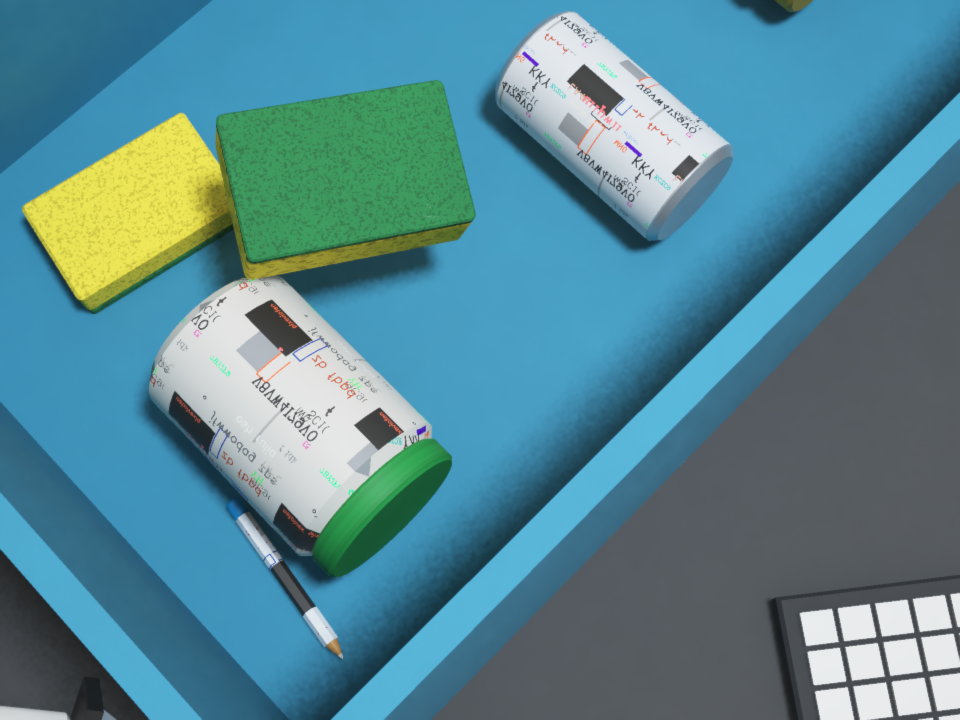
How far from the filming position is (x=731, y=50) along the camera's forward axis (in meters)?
0.736

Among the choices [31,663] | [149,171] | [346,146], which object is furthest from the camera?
[149,171]

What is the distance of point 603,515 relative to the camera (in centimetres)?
50.2

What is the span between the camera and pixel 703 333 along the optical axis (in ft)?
2.246

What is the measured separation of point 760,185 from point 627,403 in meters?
0.150

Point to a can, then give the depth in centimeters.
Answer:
(612, 125), 65.2 centimeters

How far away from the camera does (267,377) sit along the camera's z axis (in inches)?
23.08

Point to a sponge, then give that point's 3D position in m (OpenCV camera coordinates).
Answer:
(343, 178), at (-0.064, -0.085, 0.592)

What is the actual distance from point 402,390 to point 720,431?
17.1 centimetres

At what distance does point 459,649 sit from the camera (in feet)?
1.457

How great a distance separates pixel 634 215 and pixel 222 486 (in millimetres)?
260

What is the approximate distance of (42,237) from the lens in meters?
0.678

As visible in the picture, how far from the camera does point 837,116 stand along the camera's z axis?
723mm

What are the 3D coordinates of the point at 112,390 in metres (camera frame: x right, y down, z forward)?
(-0.198, 0.016, 0.679)

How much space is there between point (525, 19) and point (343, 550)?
1.130 ft

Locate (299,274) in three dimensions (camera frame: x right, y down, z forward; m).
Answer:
(-0.100, -0.047, 0.697)

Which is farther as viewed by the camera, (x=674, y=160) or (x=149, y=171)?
(x=149, y=171)

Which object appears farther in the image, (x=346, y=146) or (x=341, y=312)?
(x=341, y=312)

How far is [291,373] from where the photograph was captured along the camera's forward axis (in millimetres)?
588
